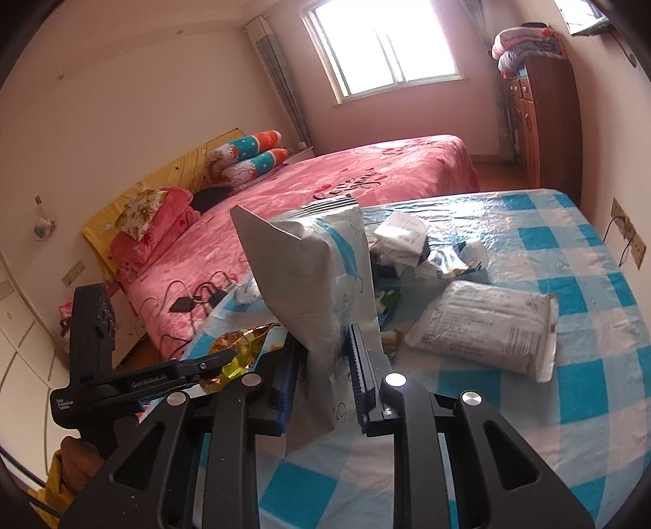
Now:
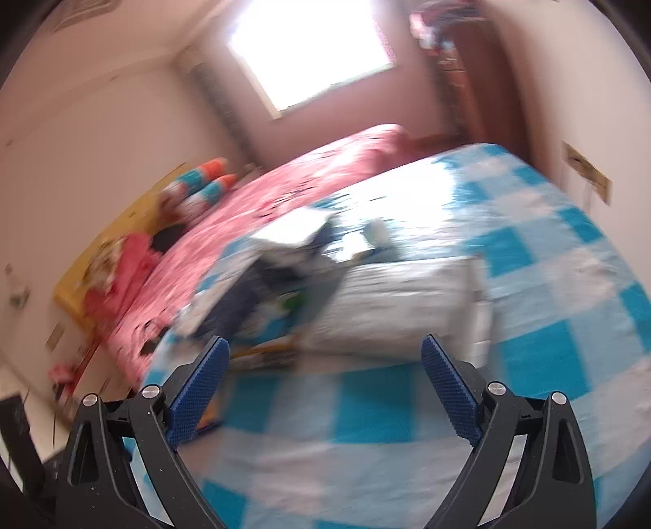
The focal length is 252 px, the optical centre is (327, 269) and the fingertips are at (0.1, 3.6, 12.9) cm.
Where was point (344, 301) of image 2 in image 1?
[450, 310]
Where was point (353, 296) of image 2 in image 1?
[458, 307]
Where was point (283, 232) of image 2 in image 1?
[405, 236]
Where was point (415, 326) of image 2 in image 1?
[510, 342]
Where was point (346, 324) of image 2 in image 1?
[452, 330]
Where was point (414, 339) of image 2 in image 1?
[508, 353]
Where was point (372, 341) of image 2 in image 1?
[477, 348]
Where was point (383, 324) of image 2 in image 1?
[484, 336]
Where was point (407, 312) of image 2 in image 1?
[504, 330]
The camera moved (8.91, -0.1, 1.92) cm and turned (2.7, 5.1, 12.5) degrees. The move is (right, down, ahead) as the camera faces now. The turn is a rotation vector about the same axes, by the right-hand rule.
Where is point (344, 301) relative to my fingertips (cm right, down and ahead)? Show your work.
Match in image 1: (450, 310)
Lens distortion: too large to triangulate
Depth by eye ≈ 20.5 cm
Right of the camera = (x - centre x) × depth / focal length = (344 - 327) × 20.5 / 252 = 1.4 cm
Down from the camera = (y - centre y) × depth / focal length = (301 - 269) × 20.5 / 252 = 2.6 cm
From the fingertips = (right, down, depth) - fingertips = (1.4, 2.6, 20.5) - (0.1, 3.6, 12.9) = (1.3, -1.0, 7.6) cm
Between the fingers? no
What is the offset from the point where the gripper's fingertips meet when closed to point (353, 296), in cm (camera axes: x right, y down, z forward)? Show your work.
Match in image 1: (458, 307)
Lens distortion: too large to triangulate
Depth by eye ≈ 20.3 cm
Right of the camera = (x - centre x) × depth / focal length = (353 - 327) × 20.3 / 252 = 2.1 cm
Down from the camera = (y - centre y) × depth / focal length = (296 - 269) × 20.3 / 252 = 2.2 cm
From the fingertips = (right, down, depth) - fingertips = (2.1, 2.2, 20.3) - (0.1, 3.6, 12.9) = (2.0, -1.4, 7.4) cm
Between the fingers? no
